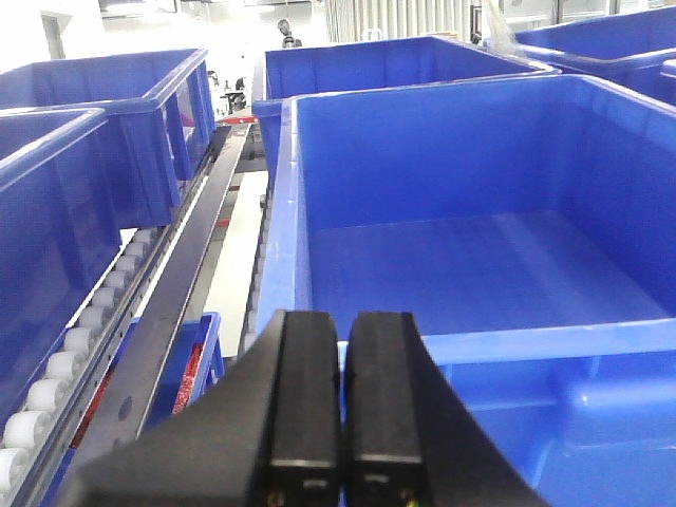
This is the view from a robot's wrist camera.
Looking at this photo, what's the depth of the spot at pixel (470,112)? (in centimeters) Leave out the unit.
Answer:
57.0
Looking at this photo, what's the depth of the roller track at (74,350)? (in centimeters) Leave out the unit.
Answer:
48.4
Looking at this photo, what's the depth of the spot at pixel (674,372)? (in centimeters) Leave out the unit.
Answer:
18.6
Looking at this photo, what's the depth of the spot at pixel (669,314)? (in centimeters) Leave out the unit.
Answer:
43.5
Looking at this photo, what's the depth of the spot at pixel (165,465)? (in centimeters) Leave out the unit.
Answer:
6.4
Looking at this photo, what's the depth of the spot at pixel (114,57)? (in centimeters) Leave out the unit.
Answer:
98.1
